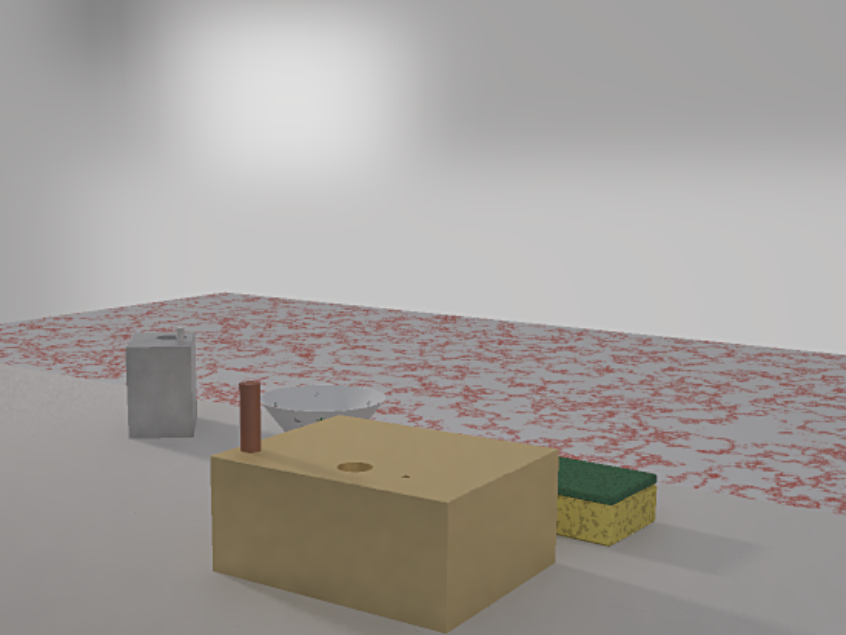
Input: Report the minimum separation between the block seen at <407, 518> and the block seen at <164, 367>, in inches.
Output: 10.0
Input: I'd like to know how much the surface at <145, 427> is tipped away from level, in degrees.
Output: 90
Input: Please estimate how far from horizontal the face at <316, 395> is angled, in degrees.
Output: 53
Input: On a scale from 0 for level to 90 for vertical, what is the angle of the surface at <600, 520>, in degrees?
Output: 90
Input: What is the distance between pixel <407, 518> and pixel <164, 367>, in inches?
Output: 17.3
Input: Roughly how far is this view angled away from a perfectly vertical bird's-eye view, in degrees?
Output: 82
